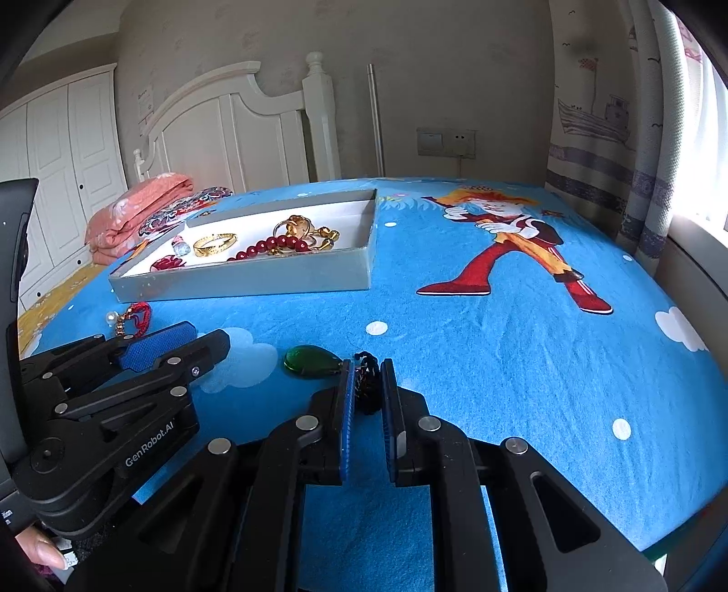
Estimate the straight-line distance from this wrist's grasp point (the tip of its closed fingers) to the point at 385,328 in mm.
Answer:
41

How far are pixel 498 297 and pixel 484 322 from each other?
0.098 feet

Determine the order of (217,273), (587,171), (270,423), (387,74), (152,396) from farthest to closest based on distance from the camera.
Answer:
(387,74)
(587,171)
(217,273)
(270,423)
(152,396)

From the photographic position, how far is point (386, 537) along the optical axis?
0.234ft

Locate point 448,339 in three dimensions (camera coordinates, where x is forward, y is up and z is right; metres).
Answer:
(0.149, -0.021, 0.045)

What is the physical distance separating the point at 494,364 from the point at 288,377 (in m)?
0.107

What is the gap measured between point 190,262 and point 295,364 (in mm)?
241

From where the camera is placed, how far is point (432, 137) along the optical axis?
2.350 ft

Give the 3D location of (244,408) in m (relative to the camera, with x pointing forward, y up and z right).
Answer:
(0.123, -0.053, -0.061)

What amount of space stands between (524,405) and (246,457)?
114 mm

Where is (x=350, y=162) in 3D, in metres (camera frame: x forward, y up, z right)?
(0.859, 0.462, -0.054)

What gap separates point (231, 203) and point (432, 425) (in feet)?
1.898

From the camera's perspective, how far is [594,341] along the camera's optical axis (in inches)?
5.03

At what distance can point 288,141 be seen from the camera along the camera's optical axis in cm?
84.4

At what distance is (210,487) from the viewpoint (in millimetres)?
46

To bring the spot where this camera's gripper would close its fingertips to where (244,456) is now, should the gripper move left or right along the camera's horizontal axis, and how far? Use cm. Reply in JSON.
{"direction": "left", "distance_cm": 3.5}

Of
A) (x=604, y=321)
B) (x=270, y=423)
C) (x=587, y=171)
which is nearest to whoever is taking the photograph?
(x=270, y=423)

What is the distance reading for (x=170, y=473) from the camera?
8.8 cm

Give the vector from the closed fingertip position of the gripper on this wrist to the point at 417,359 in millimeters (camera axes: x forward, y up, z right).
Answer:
(12, 7, 25)

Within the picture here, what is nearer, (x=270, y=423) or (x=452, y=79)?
(x=270, y=423)

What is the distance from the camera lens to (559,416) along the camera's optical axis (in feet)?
0.319

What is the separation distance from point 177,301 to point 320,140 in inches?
30.18

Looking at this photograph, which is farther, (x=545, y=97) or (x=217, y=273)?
(x=545, y=97)

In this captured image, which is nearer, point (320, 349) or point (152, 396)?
point (152, 396)

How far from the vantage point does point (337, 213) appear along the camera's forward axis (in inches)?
12.92

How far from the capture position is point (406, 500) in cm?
8.3

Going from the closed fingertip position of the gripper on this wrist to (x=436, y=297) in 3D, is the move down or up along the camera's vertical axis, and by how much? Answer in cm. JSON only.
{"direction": "up", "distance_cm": 3.9}
